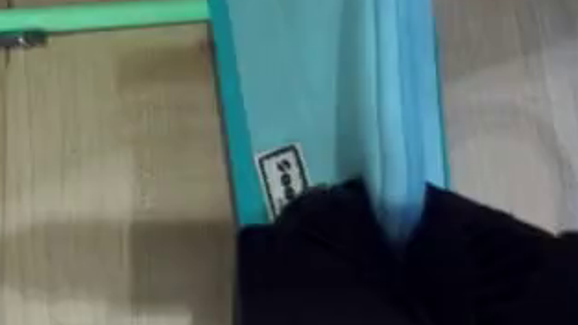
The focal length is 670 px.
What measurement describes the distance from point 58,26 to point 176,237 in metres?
0.098

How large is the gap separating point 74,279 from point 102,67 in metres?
0.087

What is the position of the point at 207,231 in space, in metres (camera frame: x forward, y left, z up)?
(0.267, 0.033, -0.028)

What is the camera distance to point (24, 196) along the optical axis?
0.851 ft

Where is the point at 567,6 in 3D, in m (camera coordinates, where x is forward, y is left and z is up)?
(0.309, -0.122, 0.069)

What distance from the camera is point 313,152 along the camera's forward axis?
20.7 centimetres

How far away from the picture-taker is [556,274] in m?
0.136

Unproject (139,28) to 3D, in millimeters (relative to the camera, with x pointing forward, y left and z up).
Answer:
(279, 64, 57)

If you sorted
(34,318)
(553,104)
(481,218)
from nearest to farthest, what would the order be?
(481,218) → (34,318) → (553,104)

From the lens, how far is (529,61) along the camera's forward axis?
30.1cm

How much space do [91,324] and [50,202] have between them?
0.050 meters

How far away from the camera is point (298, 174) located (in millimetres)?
213

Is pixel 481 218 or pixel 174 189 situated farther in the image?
pixel 174 189

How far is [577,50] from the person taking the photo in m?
0.305

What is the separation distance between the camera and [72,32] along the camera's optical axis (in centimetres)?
27.5

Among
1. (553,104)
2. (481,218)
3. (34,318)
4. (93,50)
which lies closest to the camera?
(481,218)

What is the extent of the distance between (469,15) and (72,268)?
199mm

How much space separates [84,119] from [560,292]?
0.197 meters

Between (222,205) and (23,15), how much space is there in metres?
0.111

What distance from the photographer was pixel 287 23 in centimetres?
21.8

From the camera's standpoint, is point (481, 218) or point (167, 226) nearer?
point (481, 218)

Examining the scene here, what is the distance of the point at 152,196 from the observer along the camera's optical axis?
26.6cm
